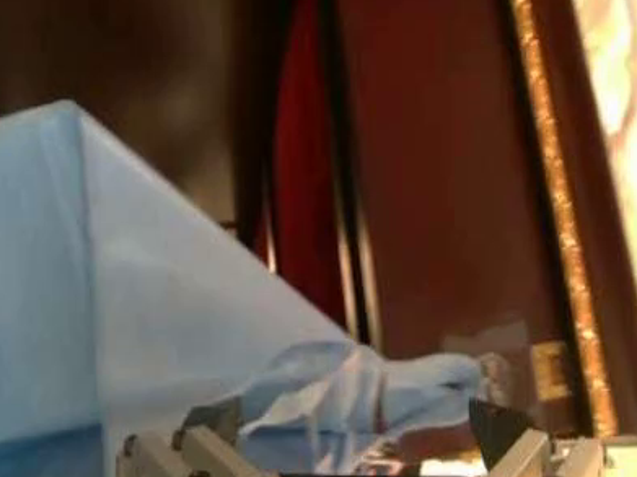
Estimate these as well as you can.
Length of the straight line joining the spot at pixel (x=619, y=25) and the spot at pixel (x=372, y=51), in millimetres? 153 millimetres.
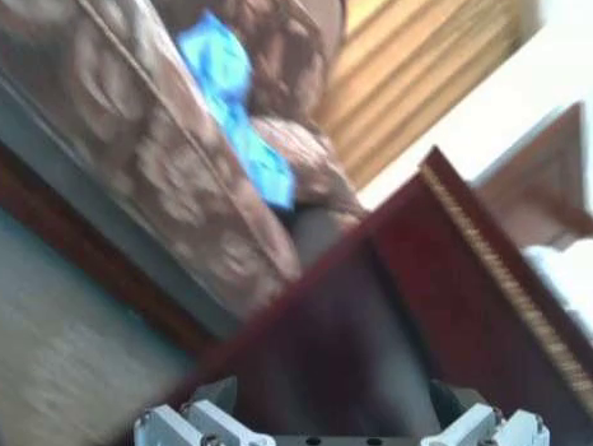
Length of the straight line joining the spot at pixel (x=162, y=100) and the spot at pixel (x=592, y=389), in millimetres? 768 millimetres.
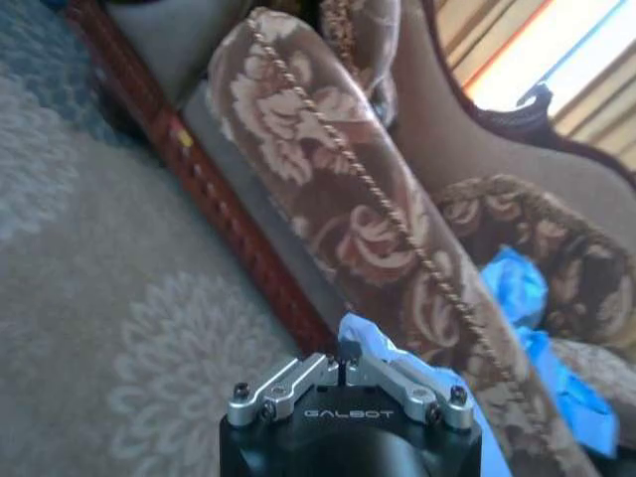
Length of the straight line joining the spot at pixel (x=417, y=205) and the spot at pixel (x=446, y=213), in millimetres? 620 millimetres.
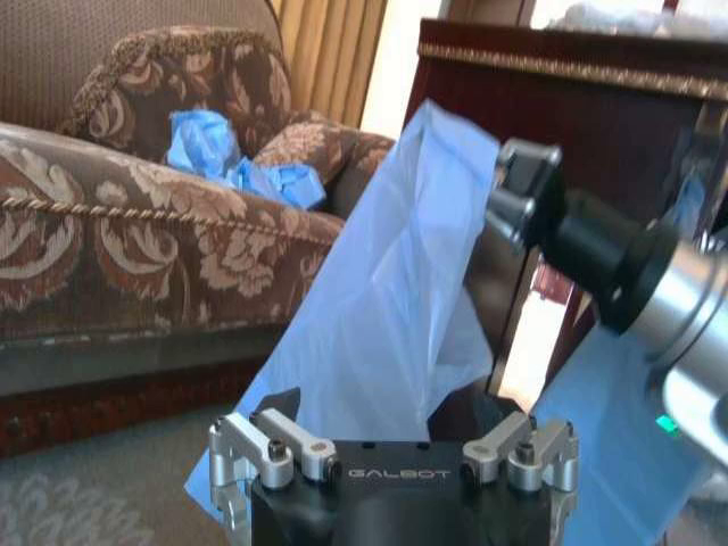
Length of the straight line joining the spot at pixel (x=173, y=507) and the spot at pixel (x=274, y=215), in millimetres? 522 millimetres.
